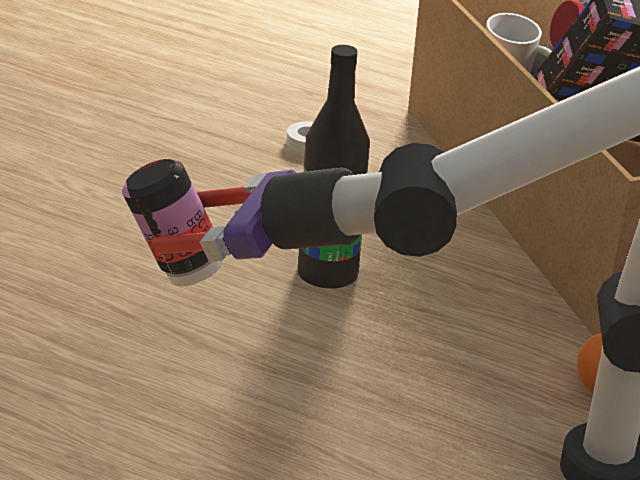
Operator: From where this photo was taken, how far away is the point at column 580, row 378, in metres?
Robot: 1.66 m
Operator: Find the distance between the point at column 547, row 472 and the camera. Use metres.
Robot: 1.57 m
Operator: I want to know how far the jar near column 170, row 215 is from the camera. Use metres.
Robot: 1.41 m
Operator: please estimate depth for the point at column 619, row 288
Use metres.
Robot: 1.44 m
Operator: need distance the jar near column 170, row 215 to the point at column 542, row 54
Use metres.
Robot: 0.86 m
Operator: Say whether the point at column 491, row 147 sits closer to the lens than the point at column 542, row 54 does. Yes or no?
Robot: Yes
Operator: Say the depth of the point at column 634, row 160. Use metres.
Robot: 2.14 m
